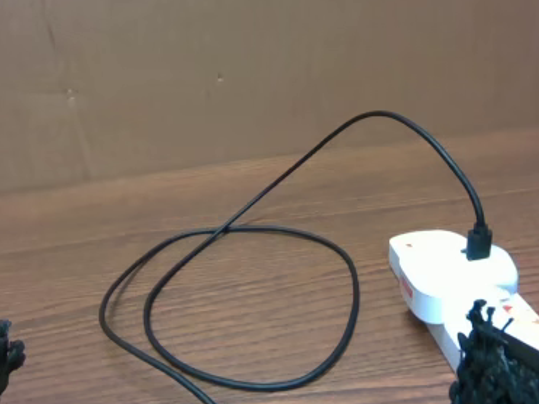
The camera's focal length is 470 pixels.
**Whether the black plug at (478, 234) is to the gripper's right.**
Yes.

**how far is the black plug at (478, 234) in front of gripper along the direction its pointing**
184 mm.

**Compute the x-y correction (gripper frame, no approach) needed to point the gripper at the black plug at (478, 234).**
Right 152 mm; down 88 mm.

